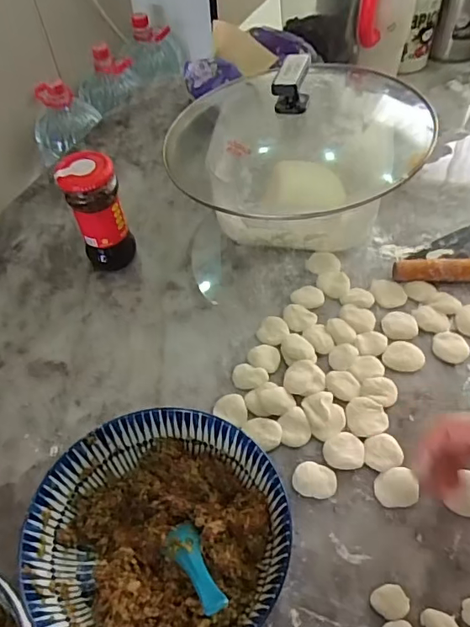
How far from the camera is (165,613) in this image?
0.349 metres

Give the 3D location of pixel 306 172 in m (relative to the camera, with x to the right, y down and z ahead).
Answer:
(0.095, -0.183, 0.687)

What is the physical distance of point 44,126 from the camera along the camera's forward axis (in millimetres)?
1687

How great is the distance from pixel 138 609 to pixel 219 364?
27.3cm

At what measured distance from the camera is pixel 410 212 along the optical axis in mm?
712

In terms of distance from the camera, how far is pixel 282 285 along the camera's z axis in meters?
0.636

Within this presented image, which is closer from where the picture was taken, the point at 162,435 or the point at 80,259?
the point at 162,435

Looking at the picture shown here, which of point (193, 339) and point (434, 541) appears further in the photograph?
point (193, 339)

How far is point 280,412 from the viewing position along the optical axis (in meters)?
0.507

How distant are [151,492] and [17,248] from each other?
437 millimetres

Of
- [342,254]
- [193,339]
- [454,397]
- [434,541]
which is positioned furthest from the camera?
[342,254]

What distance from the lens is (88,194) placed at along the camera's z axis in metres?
0.579

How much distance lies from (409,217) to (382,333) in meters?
0.216

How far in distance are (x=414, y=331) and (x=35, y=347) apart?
1.465 ft

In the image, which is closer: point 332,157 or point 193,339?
point 193,339

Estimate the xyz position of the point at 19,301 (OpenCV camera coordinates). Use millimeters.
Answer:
(-280, -12, 645)

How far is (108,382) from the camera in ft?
1.814

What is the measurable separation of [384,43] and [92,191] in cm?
61.7

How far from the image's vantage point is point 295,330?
0.583 metres

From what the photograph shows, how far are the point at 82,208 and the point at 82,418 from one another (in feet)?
0.791

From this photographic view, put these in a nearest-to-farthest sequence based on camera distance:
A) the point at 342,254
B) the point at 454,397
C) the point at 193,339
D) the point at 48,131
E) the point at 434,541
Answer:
the point at 434,541
the point at 454,397
the point at 193,339
the point at 342,254
the point at 48,131

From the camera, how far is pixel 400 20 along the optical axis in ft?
2.905

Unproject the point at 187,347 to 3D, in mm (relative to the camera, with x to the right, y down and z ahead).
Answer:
(-56, 42, 585)
